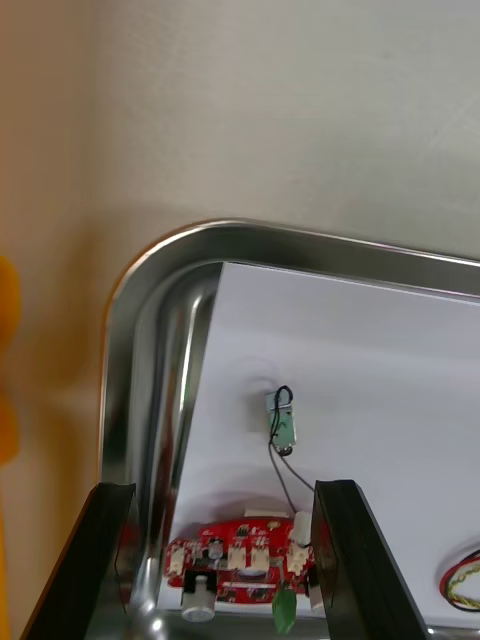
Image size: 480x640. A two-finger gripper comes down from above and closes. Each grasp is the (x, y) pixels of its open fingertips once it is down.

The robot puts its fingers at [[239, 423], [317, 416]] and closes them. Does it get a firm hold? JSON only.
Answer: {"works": true}

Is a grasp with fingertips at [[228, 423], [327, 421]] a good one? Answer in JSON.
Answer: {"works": true}

